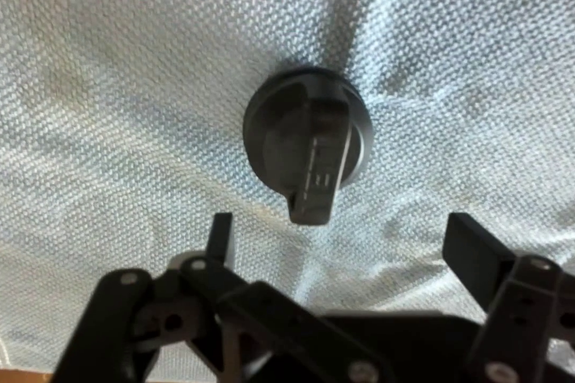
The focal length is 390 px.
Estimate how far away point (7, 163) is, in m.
0.273
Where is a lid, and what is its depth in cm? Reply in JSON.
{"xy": [294, 133], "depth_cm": 19.6}
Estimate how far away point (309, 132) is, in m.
0.186
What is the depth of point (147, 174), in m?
0.281
